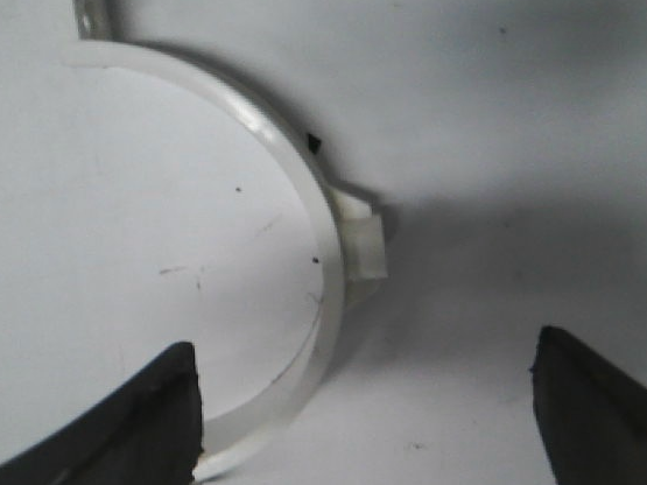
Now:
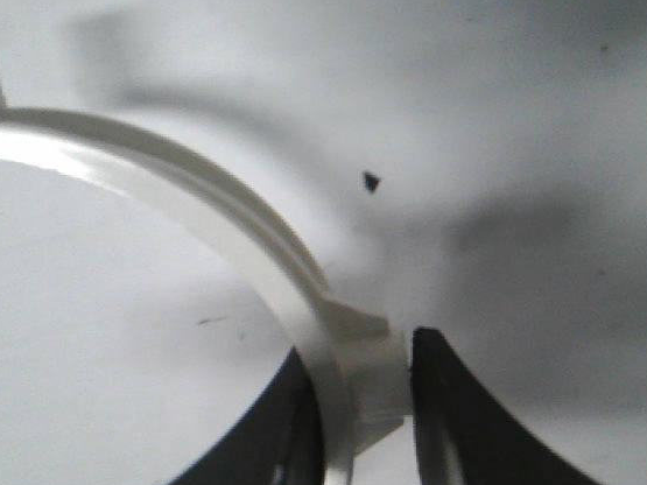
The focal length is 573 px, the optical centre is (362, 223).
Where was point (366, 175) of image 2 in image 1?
[309, 134]
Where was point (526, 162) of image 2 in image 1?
[446, 128]
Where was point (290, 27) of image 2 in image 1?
[242, 7]
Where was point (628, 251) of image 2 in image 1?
[535, 207]
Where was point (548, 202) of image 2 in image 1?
[466, 163]
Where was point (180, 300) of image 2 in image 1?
[143, 250]
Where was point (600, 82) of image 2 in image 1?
[506, 59]
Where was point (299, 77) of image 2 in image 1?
[249, 51]
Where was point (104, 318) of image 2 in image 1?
[73, 268]
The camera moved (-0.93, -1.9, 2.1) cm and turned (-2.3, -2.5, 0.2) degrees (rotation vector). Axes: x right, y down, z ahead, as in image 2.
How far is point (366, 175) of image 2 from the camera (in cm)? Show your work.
Match in image 1: (309, 134)
Lens distortion: small
Without the rotation = (309, 134) rotated by (2.3, 2.5, -0.2) degrees = (333, 111)
Shift in y = 111 - 175 = -64 px
Pixels from centre = 111 - 223 = -112 px
Depth = (focal length · move down - pixels from centre · move ahead) / shift = (573 · (-1.9) - (-112) · 2.1) / (-64) = (-1088.7 - (-235.2)) / (-64) = -853.5 / (-64) = 13.3 cm
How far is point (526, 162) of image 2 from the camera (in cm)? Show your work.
Match in image 1: (446, 128)
Lens distortion: small
Without the rotation = (446, 128) rotated by (2.3, 2.5, -0.2) degrees = (472, 103)
Shift in y = 103 - 162 = -59 px
Pixels from centre = 103 - 223 = -120 px
Depth = (focal length · move down - pixels from centre · move ahead) / shift = (573 · (-1.9) - (-120) · 2.1) / (-59) = (-1088.7 - (-252)) / (-59) = -836.7 / (-59) = 14.2 cm
